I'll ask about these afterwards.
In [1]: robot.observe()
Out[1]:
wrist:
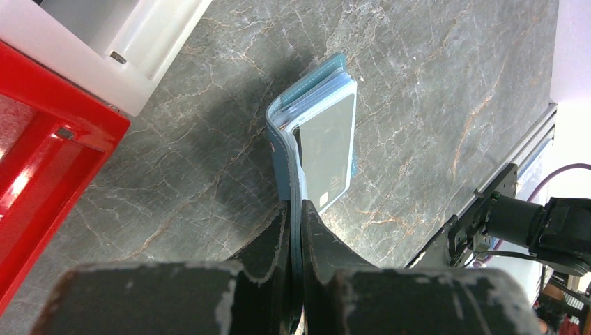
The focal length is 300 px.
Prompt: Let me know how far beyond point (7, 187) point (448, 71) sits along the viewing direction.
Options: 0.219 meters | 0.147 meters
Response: 0.219 meters

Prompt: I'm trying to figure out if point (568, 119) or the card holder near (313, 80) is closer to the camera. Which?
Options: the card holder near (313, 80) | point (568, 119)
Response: the card holder near (313, 80)

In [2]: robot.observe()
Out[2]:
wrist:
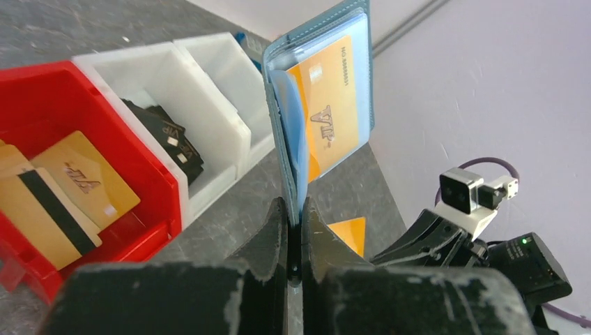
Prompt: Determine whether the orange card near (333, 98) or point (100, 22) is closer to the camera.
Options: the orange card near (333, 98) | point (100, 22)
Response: the orange card near (333, 98)

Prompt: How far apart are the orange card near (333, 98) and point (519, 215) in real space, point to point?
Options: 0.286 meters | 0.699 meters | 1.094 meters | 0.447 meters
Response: 0.699 meters

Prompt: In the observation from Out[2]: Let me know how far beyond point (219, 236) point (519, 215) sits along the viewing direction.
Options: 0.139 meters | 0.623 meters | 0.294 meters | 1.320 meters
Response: 0.294 meters

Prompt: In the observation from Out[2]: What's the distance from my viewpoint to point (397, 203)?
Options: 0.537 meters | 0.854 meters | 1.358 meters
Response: 0.854 meters

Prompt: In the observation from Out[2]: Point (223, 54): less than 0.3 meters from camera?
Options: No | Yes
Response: No

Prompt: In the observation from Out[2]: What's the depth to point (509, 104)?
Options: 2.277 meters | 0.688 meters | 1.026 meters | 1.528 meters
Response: 0.688 meters

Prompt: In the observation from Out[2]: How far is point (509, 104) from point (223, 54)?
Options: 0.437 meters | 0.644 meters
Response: 0.644 meters

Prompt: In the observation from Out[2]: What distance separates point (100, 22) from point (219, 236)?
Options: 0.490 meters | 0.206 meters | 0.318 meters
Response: 0.318 meters

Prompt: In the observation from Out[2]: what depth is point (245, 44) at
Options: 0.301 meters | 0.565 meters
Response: 0.565 meters

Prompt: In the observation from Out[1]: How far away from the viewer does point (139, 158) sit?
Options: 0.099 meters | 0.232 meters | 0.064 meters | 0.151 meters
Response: 0.151 meters

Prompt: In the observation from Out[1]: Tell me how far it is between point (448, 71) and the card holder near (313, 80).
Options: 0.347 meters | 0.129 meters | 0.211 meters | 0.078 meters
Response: 0.211 meters

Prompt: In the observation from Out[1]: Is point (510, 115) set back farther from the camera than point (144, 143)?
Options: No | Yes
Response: Yes

